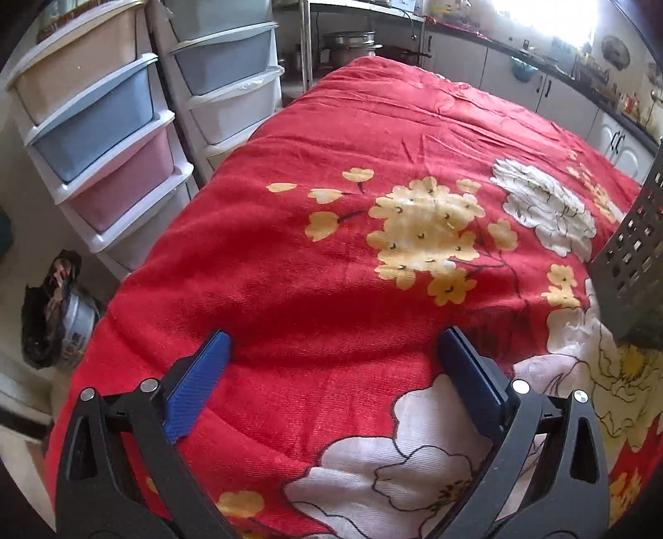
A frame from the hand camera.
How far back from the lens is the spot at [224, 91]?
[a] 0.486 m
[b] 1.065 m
[a]
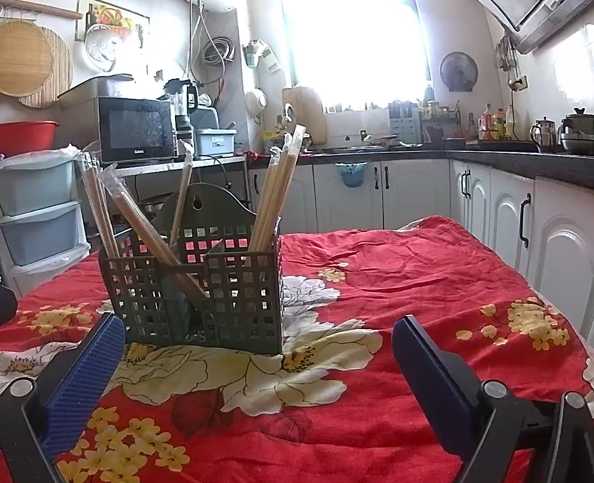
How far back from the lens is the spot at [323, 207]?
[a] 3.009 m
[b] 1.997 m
[b]
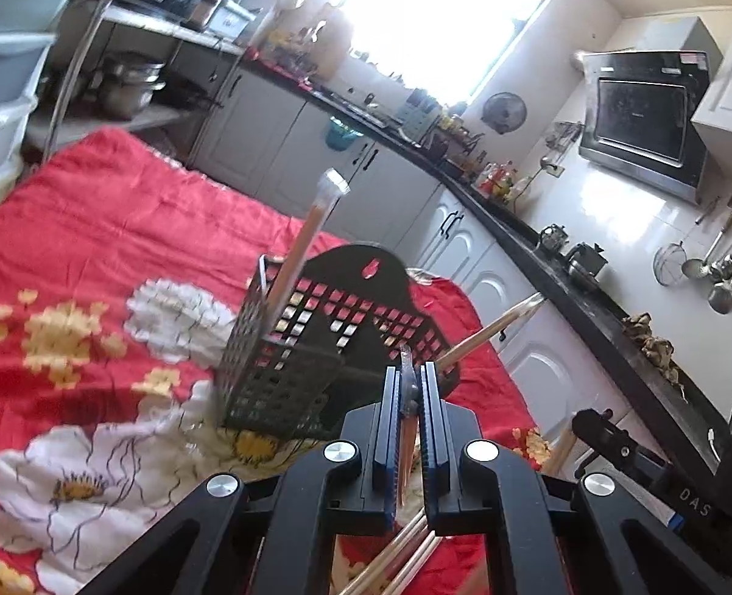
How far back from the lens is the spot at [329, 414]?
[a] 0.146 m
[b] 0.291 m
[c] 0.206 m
[b]
